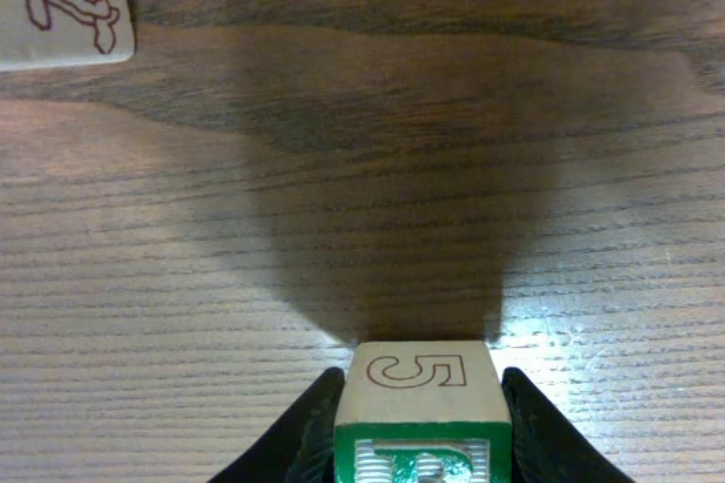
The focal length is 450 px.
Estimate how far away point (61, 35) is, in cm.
6.4
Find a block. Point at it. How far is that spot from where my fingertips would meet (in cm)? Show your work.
Where the fingertips would meet: at (411, 394), depth ~ 9.5 cm
Block: at (423, 416), depth ~ 7.1 cm
Ahead = object depth - fingertip depth = 7.1 - 9.5 = -2.4 cm
Right of the fingertips ~ 0.2 cm
Down from the fingertips ~ -0.5 cm
Total distance = sqrt(ahead**2 + right**2 + down**2) = sqrt((-2.4)**2 + 0.2**2 + (-0.5)**2) = 2.5 cm
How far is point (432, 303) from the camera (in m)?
0.101
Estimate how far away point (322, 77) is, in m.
0.082
